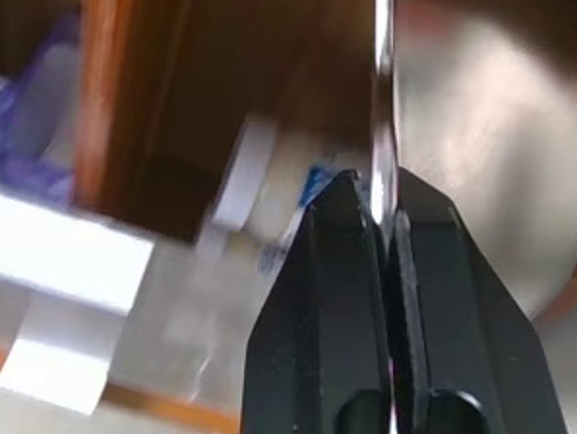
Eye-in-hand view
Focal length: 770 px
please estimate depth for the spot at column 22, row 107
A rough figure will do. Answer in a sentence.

I'd say 0.45 metres.

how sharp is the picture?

it's pretty blurry, especially the background behind the gripper.

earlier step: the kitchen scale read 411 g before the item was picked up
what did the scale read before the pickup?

411 g

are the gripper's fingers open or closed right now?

closed, or very nearly

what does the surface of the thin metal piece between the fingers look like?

it's smooth and shiny, with bright reflections along it.

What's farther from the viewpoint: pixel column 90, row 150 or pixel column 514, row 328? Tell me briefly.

Pixel column 90, row 150, I'd say.

